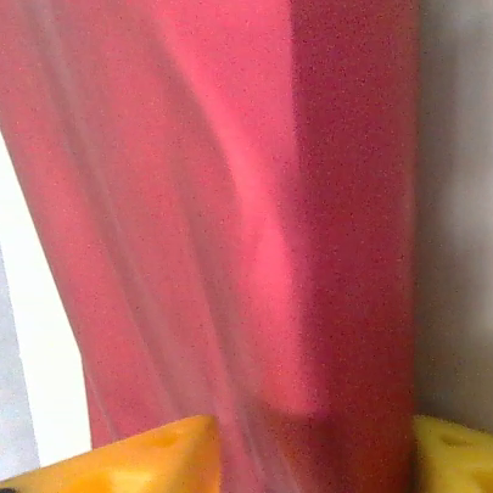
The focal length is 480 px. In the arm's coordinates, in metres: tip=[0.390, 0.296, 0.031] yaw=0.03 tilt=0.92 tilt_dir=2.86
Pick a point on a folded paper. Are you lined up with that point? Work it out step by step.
Folded paper: at (283, 203)
Where the gripper would land if lowered vertically: (367, 412)
Error right in the image ≈ 0.006 m (measured in the arm's xy plane; from this camera angle, the point appears left of the landing spot)
Error up in the image ≈ 0.047 m
Image right, in the arm's axes = (cos(yaw), sin(yaw)) = (cos(0.03), sin(0.03)) = (1.000, 0.030)
Image up, in the arm's axes = (-sin(yaw), cos(yaw)) = (-0.030, 1.000)
Move = error right × image right + error up × image up = 0.006 × (1.000, 0.030) + 0.047 × (-0.030, 1.000) = (0.005, 0.047) m
New position = tip + move = (0.390, 0.296) + (0.005, 0.047) = (0.395, 0.343) m
Distance to move = √(0.005² + 0.047²) = 0.047 m
Lined up (within 0.02 m)? 0.047 ≥ 0.02, so no
